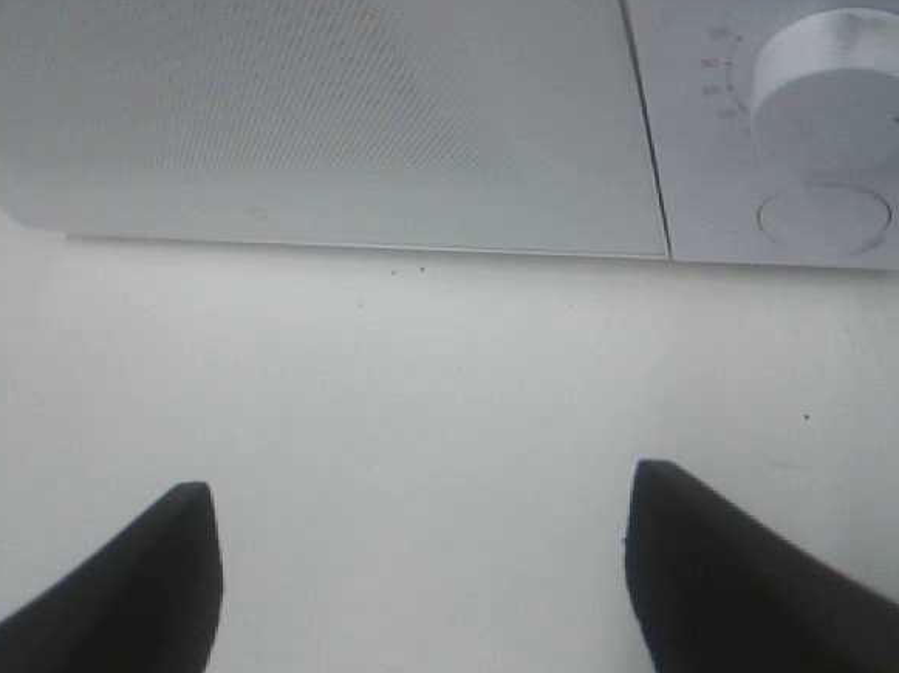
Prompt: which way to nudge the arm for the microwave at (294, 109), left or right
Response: left

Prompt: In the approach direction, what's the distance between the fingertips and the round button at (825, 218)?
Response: 4.6 inches

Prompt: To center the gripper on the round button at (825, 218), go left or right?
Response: right

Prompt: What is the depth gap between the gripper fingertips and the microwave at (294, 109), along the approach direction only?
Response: 6.1 inches

